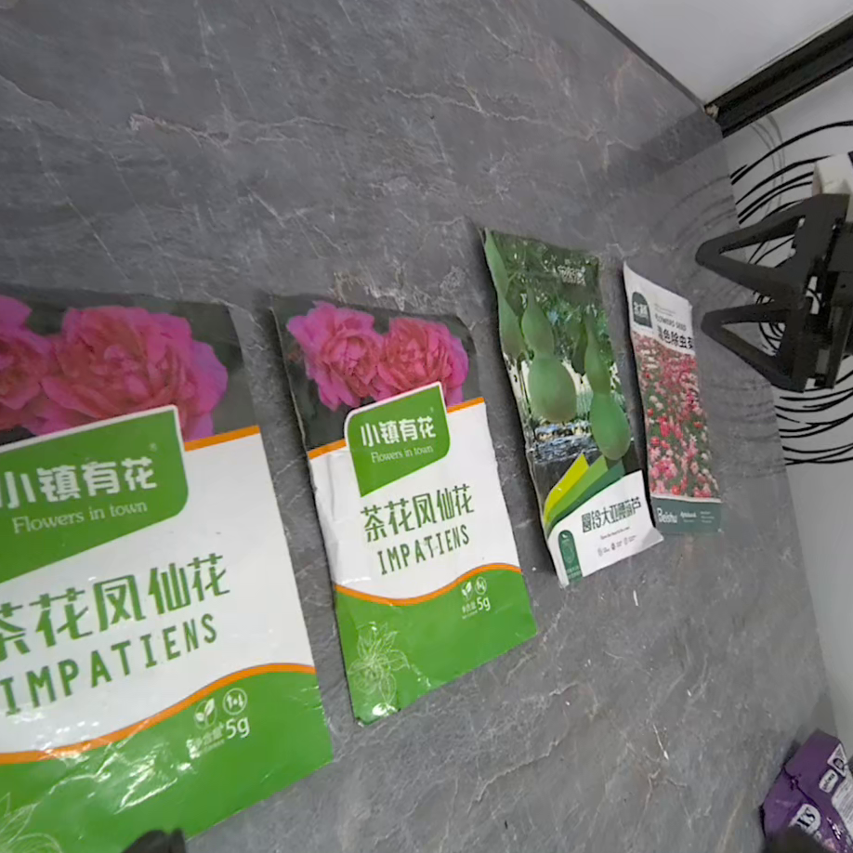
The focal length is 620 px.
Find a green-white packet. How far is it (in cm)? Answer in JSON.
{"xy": [558, 349], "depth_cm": 35.2}
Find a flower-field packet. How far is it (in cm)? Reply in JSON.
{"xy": [50, 496], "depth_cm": 16.1}
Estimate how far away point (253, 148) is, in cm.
22.9
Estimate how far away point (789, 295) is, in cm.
38.2
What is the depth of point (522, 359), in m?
0.326
